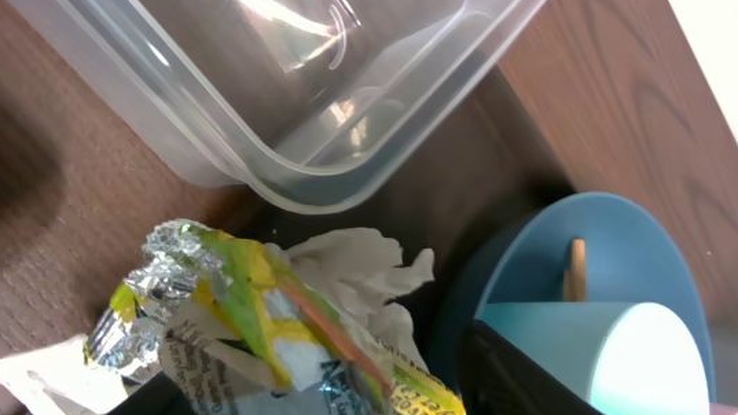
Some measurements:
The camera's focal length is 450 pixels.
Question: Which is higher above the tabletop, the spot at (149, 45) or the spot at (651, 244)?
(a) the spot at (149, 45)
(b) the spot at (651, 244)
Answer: (a) the spot at (149, 45)

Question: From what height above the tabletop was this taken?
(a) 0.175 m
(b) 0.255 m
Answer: (a) 0.175 m

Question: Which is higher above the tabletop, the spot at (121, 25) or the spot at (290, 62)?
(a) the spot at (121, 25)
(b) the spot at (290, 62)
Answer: (a) the spot at (121, 25)

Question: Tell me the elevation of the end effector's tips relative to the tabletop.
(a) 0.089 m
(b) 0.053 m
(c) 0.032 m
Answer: (a) 0.089 m

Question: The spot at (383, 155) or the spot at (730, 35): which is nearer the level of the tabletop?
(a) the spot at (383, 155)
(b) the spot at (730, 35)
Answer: (b) the spot at (730, 35)

